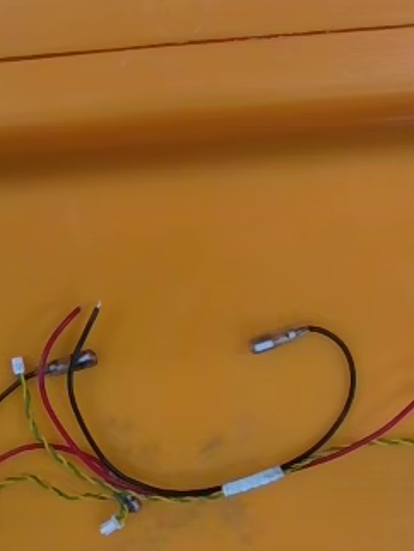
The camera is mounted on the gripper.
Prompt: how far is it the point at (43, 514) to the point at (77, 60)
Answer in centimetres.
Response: approx 16.9 centimetres

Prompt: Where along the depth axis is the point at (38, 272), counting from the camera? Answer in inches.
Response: Close to 9.2 inches.

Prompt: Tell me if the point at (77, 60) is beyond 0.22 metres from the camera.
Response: Nope

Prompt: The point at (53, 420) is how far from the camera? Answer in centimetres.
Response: About 23.5 centimetres from the camera.

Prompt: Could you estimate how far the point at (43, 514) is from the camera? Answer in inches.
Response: I'd say 9.8 inches.

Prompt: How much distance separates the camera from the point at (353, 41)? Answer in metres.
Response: Maybe 0.167 metres.

